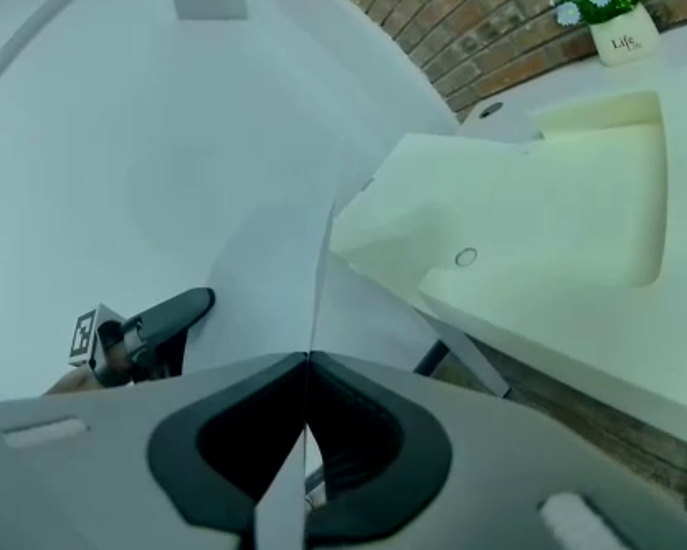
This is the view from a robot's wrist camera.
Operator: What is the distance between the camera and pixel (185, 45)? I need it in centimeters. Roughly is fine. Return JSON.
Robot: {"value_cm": 46}
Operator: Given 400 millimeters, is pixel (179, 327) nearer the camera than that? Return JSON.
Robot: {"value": true}
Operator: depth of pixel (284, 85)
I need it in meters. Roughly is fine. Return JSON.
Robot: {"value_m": 0.59}
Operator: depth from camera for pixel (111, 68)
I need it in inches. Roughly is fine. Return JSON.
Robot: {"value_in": 16}
